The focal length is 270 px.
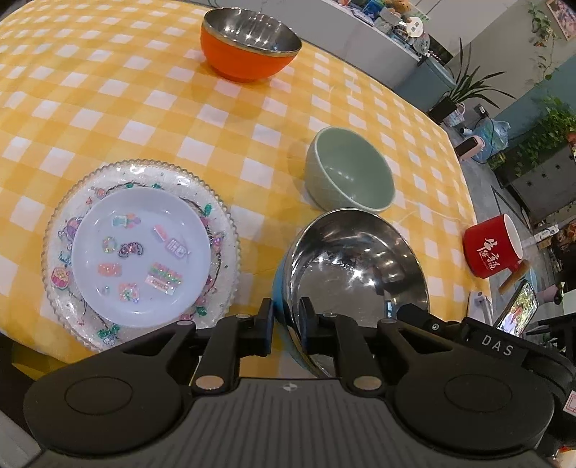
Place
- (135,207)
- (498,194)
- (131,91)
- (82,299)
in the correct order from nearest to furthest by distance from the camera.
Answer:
(82,299) → (135,207) → (131,91) → (498,194)

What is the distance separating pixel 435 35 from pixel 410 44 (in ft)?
0.84

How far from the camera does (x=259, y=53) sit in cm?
22.7

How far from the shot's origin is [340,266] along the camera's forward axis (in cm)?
19.4

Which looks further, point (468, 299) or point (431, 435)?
point (468, 299)

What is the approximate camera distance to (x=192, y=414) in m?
0.05

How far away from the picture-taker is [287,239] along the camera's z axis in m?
0.23

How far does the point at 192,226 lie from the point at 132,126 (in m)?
0.13

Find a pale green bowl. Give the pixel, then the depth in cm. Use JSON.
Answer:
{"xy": [349, 170], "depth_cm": 27.4}

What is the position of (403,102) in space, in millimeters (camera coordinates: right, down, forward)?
(251, -303, 495)

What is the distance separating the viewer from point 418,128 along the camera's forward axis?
0.47 m

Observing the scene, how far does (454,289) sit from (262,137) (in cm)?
32.0

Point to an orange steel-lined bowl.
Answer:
(248, 45)

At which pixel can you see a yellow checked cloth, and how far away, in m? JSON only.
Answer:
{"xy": [143, 108], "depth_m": 0.216}

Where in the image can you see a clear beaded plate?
[61,298]

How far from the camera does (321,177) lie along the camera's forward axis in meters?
0.21

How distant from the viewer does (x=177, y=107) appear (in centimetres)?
23.4

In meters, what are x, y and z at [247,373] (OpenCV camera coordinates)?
(-0.030, 0.096, 0.176)

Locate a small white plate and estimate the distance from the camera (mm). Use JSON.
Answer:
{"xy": [140, 248], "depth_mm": 160}

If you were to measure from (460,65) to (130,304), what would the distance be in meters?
2.14

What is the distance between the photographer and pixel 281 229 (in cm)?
23.5

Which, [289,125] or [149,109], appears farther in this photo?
[289,125]
